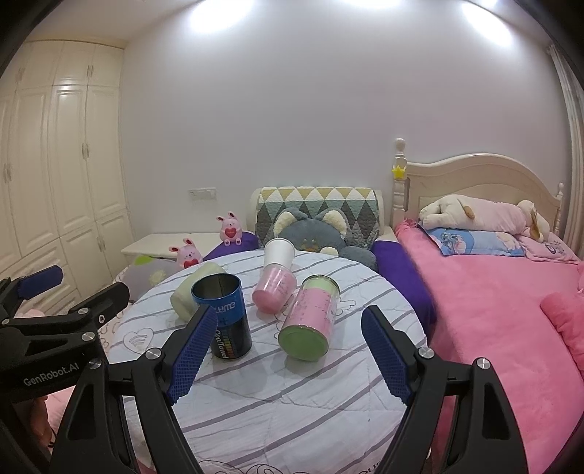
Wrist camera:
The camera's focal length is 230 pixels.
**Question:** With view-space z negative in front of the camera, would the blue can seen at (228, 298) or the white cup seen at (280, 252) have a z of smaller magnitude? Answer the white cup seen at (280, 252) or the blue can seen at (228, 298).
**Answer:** the blue can

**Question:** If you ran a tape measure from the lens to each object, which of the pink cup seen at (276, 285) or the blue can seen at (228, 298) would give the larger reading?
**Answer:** the pink cup

